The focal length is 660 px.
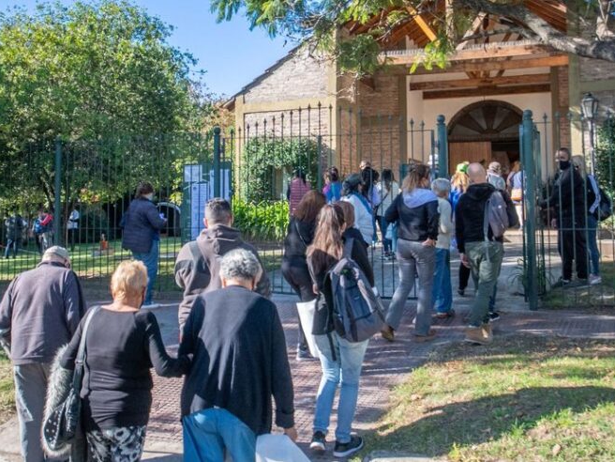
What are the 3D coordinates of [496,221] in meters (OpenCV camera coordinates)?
(1.88, -0.10, 6.57)

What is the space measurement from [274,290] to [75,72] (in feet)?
23.0

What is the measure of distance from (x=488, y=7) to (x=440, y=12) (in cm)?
200

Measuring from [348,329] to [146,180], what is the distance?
8.71 metres

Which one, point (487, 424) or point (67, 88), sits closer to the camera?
point (487, 424)

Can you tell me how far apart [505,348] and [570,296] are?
284 cm

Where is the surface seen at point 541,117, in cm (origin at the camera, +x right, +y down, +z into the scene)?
(647, -313, 1827)

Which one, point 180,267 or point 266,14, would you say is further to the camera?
point 266,14

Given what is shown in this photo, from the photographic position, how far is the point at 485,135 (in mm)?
19606

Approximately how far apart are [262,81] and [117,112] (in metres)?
6.04

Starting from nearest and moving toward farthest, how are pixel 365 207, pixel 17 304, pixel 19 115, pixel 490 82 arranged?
pixel 17 304 → pixel 365 207 → pixel 19 115 → pixel 490 82

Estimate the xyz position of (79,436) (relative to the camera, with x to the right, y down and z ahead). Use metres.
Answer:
(-1.20, 1.08, 3.43)

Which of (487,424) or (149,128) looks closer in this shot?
(487,424)

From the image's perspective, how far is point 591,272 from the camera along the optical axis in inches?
362

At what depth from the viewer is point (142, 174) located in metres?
11.9

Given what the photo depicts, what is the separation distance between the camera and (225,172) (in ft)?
31.7

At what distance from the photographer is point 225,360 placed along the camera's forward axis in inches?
124

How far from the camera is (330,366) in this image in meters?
4.37

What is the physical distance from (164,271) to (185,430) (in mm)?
9227

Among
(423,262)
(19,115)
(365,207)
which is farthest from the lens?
(19,115)

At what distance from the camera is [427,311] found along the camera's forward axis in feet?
21.9

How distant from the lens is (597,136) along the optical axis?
48.9ft

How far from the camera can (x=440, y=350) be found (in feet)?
20.8
